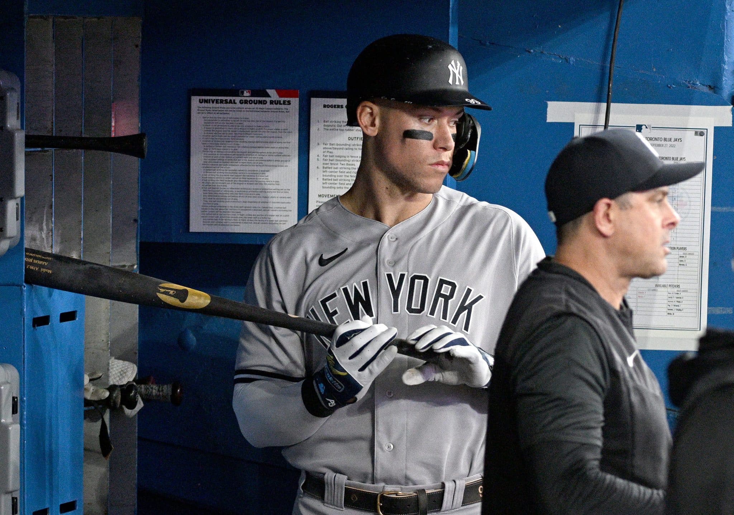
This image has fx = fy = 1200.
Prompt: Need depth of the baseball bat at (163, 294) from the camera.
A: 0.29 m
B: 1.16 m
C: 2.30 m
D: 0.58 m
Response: C

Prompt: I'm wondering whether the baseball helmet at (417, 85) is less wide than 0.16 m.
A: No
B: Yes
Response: A

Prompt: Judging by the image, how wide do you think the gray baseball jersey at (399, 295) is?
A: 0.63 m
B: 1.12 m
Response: A

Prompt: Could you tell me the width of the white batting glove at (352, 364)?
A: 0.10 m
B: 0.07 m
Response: A

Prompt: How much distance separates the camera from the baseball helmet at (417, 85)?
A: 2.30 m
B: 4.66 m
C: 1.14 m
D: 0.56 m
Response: A

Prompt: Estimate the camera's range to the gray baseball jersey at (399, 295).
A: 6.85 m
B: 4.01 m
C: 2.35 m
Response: C

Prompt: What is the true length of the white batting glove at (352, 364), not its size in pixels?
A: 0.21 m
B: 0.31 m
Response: A

